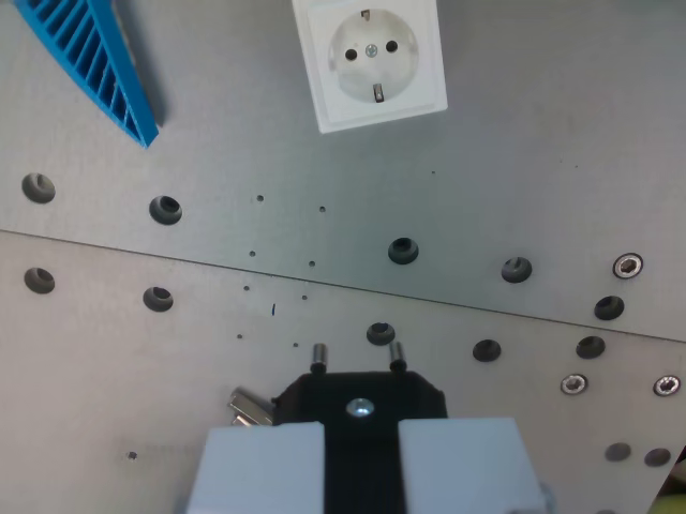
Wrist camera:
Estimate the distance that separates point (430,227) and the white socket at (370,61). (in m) 0.113
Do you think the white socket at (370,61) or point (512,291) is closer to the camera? white socket at (370,61)
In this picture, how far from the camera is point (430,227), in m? 0.381
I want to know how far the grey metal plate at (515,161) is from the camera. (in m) 0.363
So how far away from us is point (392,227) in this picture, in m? 0.381
